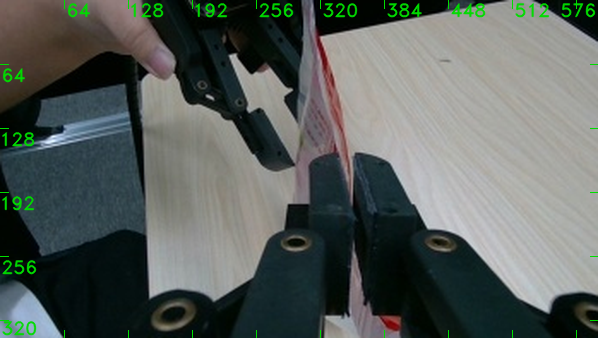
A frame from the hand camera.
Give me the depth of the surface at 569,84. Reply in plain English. The depth is 42.7 cm.
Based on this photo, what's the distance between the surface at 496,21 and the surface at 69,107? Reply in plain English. ~140.4 cm
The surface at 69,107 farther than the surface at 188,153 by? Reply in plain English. Around 98.3 cm deeper.
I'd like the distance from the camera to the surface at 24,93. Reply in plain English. Its depth is about 31.2 cm.
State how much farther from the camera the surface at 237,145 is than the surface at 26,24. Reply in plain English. Depth difference is 12.9 cm.
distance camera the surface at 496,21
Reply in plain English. Its depth is about 52.3 cm.
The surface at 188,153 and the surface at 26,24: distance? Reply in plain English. Somewhere around 17.0 cm.
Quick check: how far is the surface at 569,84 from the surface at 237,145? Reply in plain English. I'd say 39.7 cm.
